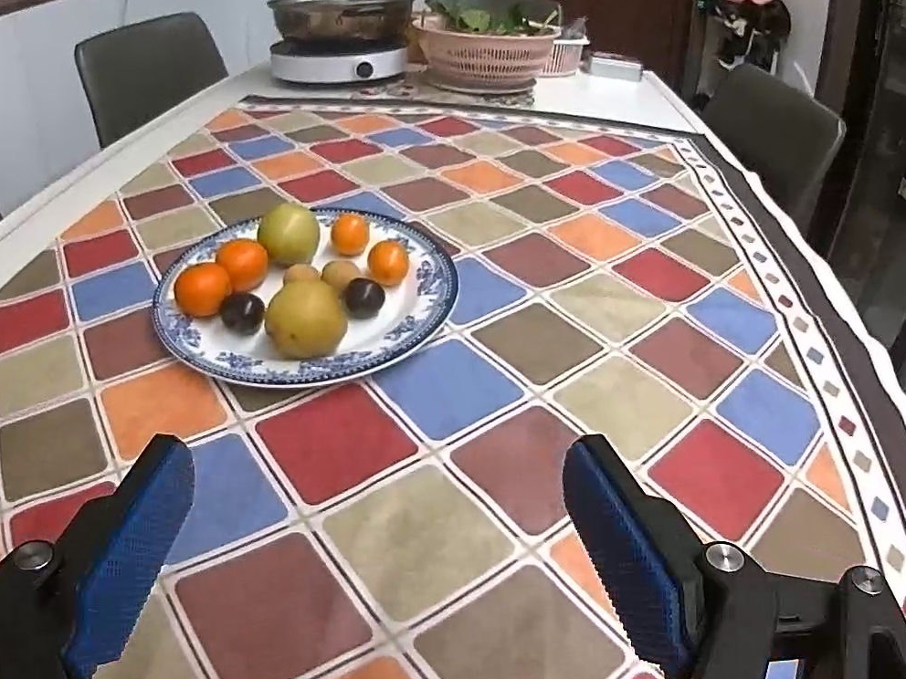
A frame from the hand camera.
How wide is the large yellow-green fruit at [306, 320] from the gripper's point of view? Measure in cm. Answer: Something like 5.0 cm.
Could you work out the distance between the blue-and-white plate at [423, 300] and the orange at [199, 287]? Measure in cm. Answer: ~15.1 cm
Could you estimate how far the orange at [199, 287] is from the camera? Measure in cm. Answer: Looks like 36.4 cm.
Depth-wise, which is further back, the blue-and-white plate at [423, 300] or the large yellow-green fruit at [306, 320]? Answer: The blue-and-white plate is deeper.
